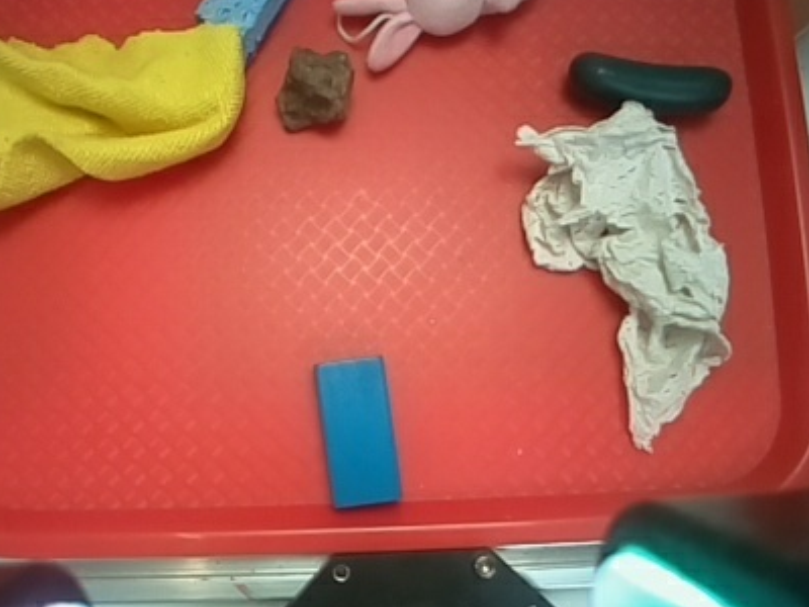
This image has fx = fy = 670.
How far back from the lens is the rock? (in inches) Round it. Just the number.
11

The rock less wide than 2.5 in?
Yes

